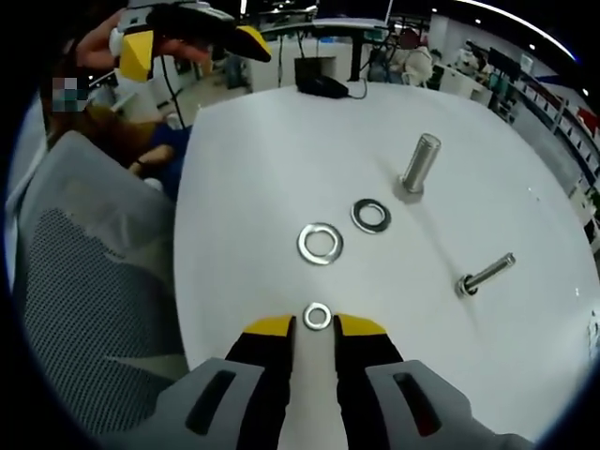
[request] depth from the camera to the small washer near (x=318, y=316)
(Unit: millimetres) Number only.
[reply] 126
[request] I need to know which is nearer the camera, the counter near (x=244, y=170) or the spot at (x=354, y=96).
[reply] counter near (x=244, y=170)
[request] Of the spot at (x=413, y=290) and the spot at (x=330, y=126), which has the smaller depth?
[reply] spot at (x=413, y=290)
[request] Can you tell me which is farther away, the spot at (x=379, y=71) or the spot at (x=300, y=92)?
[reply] spot at (x=379, y=71)
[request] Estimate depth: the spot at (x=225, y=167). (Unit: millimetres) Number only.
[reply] 214
